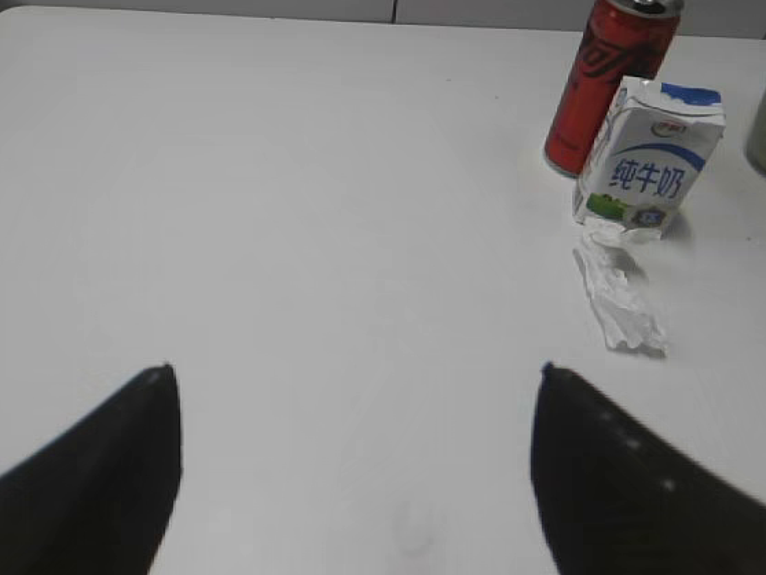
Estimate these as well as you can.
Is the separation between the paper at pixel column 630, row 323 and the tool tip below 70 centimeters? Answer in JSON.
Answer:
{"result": true}
